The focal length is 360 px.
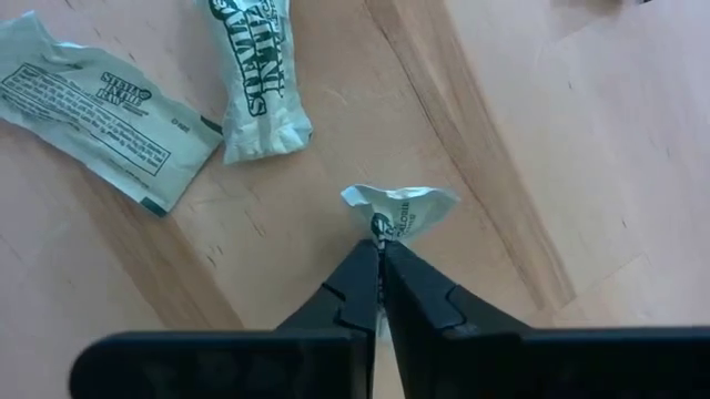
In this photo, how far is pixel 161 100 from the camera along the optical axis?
0.324 feet

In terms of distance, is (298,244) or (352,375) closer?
(352,375)

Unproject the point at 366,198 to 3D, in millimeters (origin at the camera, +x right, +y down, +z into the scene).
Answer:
(4, 0, 110)

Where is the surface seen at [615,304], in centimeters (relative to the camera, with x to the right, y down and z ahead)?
(9.7, 3.9, 13.3)

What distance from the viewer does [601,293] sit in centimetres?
13.2

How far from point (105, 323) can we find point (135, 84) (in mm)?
68

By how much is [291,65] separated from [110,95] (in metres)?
0.05

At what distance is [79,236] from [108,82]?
4.3cm

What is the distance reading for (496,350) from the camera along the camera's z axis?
0.126 ft

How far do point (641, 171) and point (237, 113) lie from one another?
14.1 cm

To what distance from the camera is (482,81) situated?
11.8 cm

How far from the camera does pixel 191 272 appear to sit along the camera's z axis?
4.17 inches

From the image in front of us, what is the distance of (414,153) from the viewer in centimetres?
11.6

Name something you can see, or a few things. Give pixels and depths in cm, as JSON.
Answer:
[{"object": "small crumpled sachet", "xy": [402, 207], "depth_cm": 10.8}]

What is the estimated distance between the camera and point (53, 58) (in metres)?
0.09

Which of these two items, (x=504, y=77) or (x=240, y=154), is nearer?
(x=240, y=154)

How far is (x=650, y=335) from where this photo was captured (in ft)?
0.11

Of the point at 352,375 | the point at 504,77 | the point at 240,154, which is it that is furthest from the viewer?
the point at 504,77
